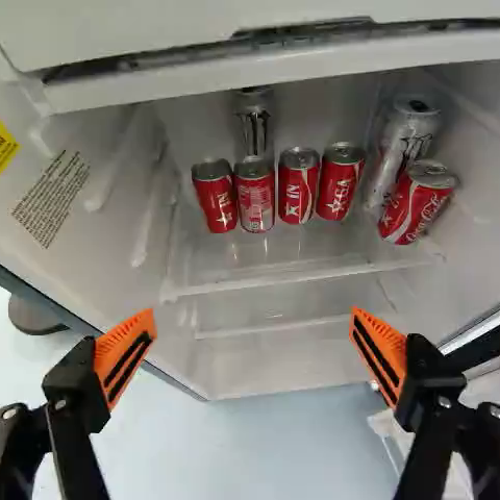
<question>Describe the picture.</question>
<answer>A gripper with orange fingers faces an open white fridge holding several red cans and a couple of silver ones on a shelf.</answer>
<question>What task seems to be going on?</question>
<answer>A gripper seems to be reaching into a fridge, perhaps to pick up or place a drink.</answer>
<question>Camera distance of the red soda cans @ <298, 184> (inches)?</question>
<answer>13.6</answer>
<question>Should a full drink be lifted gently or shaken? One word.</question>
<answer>Gently</answer>
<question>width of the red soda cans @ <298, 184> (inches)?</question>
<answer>2.2</answer>
